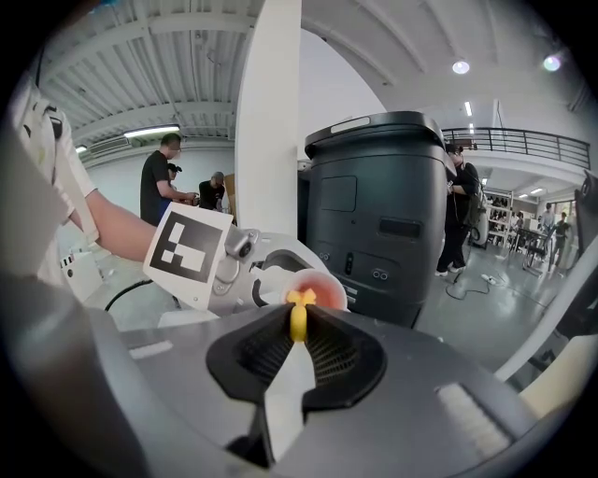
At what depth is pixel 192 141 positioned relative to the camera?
2333mm

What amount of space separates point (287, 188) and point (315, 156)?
18.2 cm

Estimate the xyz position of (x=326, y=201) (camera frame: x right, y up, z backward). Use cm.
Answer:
(9.7, 12.6, -53.0)

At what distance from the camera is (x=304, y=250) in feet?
0.583

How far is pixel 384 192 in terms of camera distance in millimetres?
374

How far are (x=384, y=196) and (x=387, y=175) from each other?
62mm

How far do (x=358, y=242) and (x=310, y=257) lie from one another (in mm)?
333

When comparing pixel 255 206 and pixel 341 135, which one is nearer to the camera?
pixel 341 135

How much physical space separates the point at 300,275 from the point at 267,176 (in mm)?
454

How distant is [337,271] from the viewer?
538mm

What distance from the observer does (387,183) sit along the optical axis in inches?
14.31

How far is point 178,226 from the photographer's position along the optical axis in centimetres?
9.9

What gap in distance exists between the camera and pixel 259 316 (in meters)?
0.077

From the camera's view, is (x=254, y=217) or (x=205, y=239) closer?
(x=205, y=239)

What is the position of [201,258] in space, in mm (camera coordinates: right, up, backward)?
(-86, -21, -105)

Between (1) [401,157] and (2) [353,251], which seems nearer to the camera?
(1) [401,157]

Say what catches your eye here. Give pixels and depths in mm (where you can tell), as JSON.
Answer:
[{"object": "cup", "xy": [316, 291]}, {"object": "brush handle", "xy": [297, 321], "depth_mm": 94}]

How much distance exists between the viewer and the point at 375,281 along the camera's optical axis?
1.414 ft
